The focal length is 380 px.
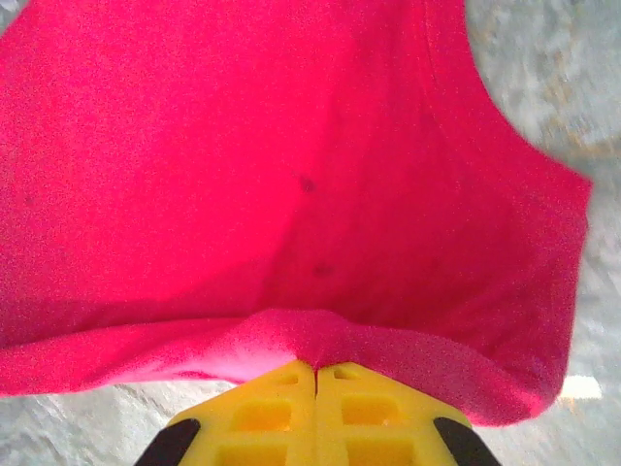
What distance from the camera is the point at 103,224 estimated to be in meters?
0.349

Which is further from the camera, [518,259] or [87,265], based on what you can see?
[87,265]

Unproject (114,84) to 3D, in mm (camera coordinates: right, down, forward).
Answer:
(-169, -127, 321)

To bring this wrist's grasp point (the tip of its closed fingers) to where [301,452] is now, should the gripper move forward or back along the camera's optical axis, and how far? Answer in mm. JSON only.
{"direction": "back", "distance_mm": 38}

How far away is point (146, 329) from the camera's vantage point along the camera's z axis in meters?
0.322

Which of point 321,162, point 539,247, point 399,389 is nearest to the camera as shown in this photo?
point 399,389

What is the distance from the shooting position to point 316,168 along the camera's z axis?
0.819 ft

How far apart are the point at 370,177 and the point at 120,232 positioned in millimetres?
235

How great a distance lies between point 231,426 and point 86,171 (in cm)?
35.7

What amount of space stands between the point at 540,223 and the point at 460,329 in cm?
7.2

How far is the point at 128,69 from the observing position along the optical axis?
31.1cm

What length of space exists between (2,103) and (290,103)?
1.122 ft

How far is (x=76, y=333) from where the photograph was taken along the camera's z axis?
0.363m

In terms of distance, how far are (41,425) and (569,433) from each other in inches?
22.82

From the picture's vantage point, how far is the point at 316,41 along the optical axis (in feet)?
0.776

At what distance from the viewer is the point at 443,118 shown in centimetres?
21.0

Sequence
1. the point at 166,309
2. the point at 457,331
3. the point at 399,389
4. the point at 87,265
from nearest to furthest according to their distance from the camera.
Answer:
the point at 399,389, the point at 457,331, the point at 166,309, the point at 87,265

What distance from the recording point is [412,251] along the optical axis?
23.0 centimetres

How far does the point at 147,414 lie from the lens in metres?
0.377

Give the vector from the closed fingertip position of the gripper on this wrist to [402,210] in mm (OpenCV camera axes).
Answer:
(54, -50, 136)

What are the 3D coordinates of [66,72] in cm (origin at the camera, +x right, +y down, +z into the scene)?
(-22.5, -14.8, 34.4)

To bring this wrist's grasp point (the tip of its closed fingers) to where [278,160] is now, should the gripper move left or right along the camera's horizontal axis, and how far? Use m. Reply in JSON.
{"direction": "left", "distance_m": 0.024}

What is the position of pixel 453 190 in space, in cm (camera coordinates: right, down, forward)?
(8.1, -2.4, 21.5)

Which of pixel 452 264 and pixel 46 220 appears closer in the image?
pixel 452 264

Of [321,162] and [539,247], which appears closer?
[539,247]

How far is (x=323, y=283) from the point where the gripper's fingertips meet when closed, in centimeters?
16.4

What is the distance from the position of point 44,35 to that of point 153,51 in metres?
0.140
